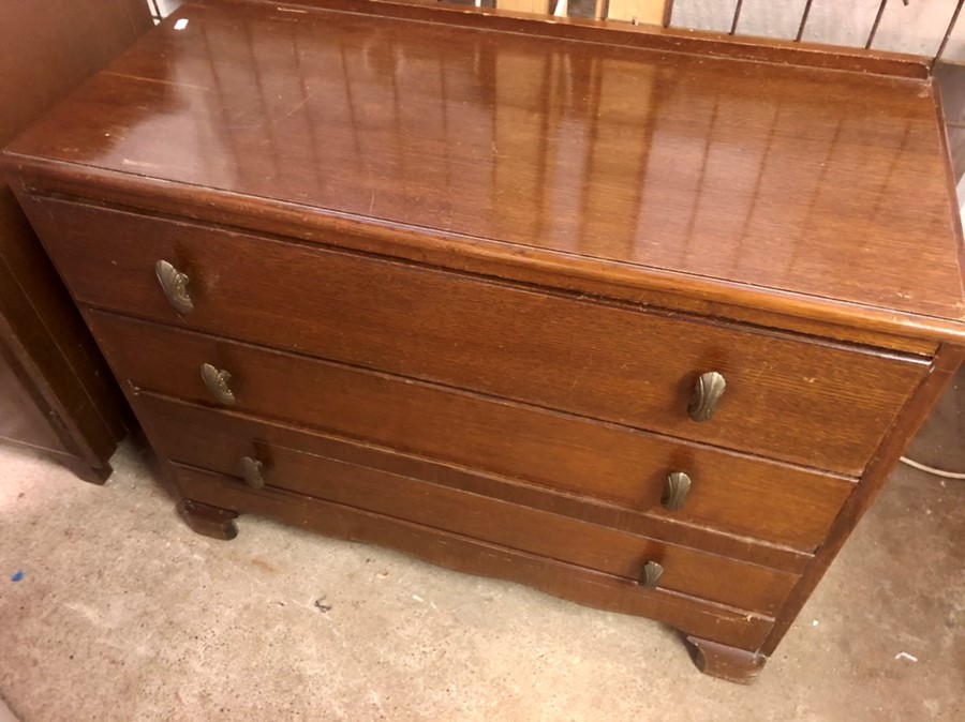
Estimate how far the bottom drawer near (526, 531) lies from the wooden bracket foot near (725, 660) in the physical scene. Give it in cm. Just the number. 31.2
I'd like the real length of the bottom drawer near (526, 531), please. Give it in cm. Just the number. 75.3
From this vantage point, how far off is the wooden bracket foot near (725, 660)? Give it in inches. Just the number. 58.8
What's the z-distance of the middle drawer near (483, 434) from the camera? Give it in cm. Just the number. 130.9
